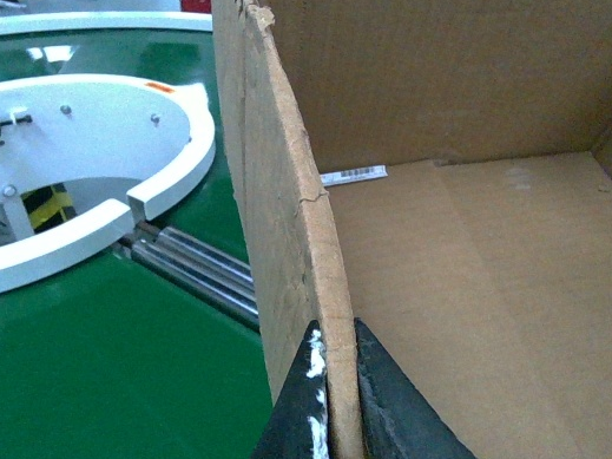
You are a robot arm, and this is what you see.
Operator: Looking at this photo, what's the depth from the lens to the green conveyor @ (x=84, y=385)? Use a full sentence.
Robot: The green conveyor @ (x=84, y=385) appears at a camera distance of 16.5 inches.
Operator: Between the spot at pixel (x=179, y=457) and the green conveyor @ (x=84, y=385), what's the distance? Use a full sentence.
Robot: Measured point to point, the spot at pixel (x=179, y=457) and the green conveyor @ (x=84, y=385) are 4.6 inches apart.
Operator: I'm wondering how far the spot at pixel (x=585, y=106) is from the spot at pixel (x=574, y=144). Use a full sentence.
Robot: The spot at pixel (x=574, y=144) and the spot at pixel (x=585, y=106) are 1.8 inches apart.
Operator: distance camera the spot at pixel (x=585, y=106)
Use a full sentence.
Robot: The range from the camera to the spot at pixel (x=585, y=106) is 14.0 inches.
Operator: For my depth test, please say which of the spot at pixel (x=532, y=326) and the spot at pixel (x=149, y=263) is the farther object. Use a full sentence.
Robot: Of the spot at pixel (x=532, y=326) and the spot at pixel (x=149, y=263), the camera is farther from the spot at pixel (x=149, y=263).
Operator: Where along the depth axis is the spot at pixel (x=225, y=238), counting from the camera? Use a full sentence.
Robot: The estimated depth of the spot at pixel (x=225, y=238) from the camera is 22.9 inches.
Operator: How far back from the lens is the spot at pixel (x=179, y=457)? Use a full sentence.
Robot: In camera coordinates, the spot at pixel (x=179, y=457) has a depth of 14.6 inches.
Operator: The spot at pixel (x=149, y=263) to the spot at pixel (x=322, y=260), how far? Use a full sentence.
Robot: The 3D distance between the spot at pixel (x=149, y=263) and the spot at pixel (x=322, y=260) comes to 19.2 inches.
